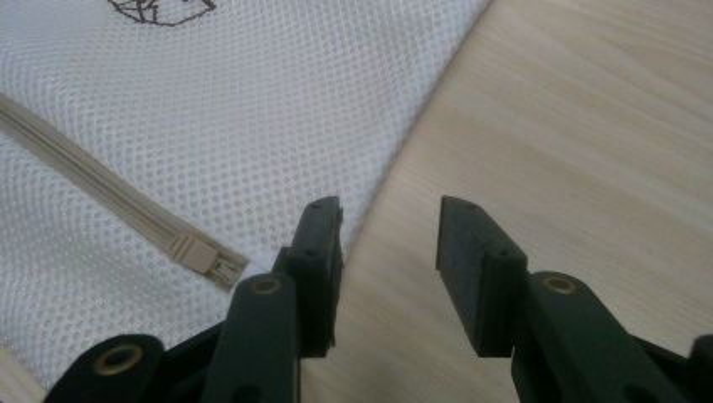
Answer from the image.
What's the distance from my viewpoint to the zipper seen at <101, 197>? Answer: I'd estimate 5.1 inches.
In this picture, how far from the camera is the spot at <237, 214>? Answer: The depth is 5.1 inches.
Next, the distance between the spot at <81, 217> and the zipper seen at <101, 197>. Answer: It's about 0.4 inches.
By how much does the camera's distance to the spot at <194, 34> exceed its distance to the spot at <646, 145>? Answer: The spot at <194, 34> sits 1.2 inches further back.
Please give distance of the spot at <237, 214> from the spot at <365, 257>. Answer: About 2.0 inches apart.
